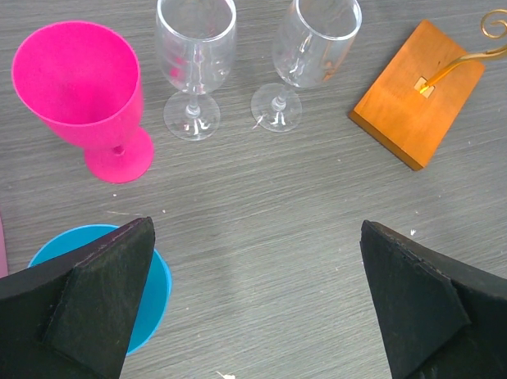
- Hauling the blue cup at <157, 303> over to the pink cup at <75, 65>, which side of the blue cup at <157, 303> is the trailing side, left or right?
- Right
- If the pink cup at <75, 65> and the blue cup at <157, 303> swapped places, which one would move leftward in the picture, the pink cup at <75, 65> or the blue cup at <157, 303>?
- The blue cup
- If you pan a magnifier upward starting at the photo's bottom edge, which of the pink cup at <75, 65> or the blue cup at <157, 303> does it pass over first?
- The blue cup
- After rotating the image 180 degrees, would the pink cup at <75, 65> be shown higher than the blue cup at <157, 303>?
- No
